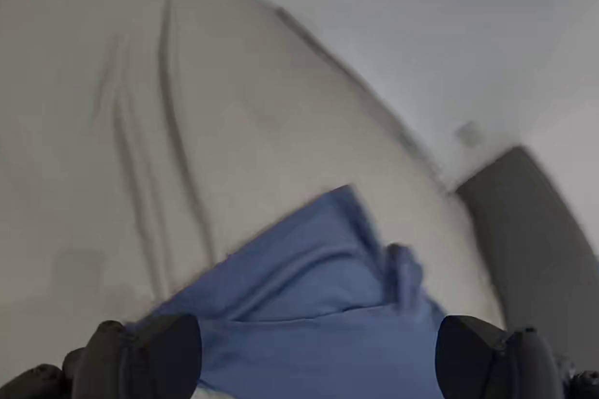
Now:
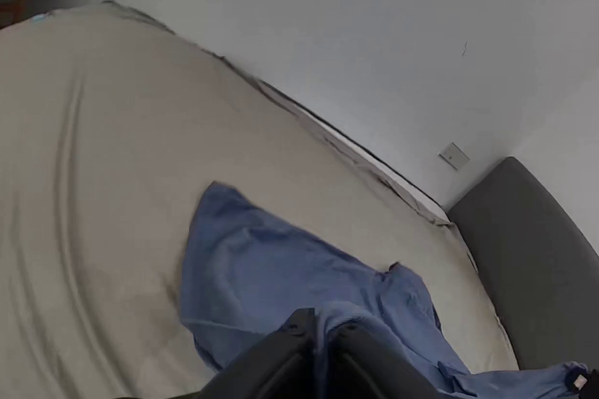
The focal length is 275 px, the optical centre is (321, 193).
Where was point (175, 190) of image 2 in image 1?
[249, 85]
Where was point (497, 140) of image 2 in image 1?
[509, 126]
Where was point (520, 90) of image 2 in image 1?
[538, 84]
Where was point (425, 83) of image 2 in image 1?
[453, 62]
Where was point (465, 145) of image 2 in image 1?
[483, 125]
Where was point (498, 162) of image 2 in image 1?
[510, 148]
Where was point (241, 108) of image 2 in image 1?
[295, 49]
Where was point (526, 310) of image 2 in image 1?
[516, 279]
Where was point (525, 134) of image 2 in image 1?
[538, 126]
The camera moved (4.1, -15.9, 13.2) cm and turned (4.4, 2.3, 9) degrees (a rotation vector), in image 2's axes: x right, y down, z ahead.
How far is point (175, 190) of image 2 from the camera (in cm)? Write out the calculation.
Same point in image 1: (249, 85)
Lens distortion: too large to triangulate
Depth by eye ≈ 43.1 cm
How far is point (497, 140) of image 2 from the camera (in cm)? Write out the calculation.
Same point in image 1: (509, 126)
Lens distortion: too large to triangulate
Depth by eye ≈ 125.1 cm
